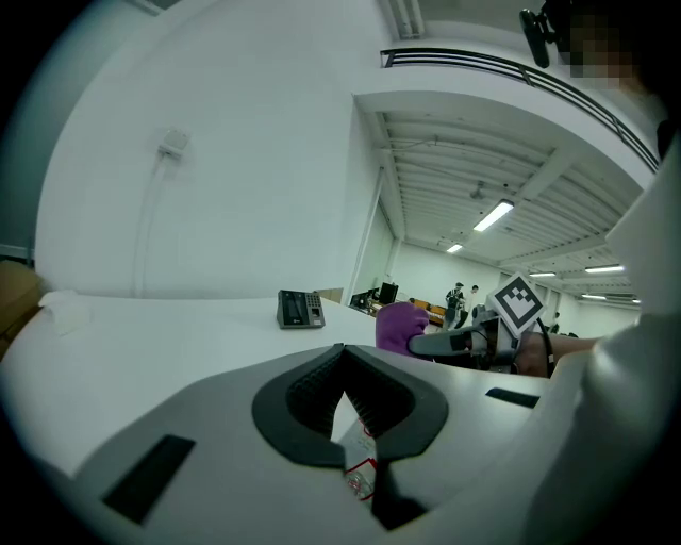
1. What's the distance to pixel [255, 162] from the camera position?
I'd say 0.584 m.
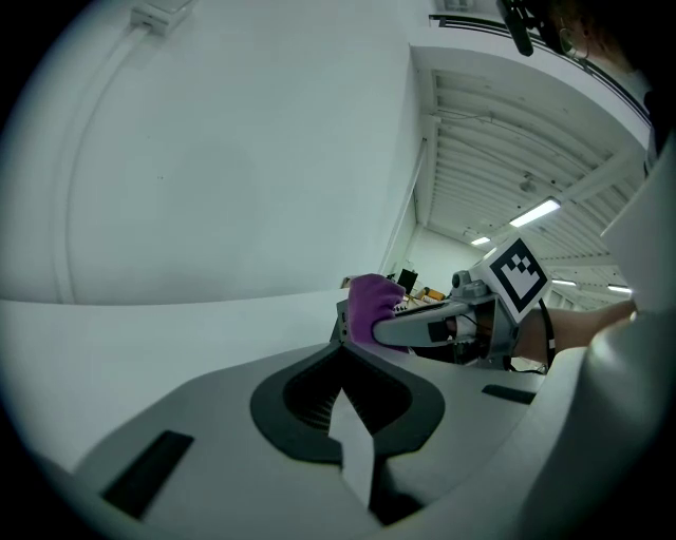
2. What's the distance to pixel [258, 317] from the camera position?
I'd say 0.277 m.
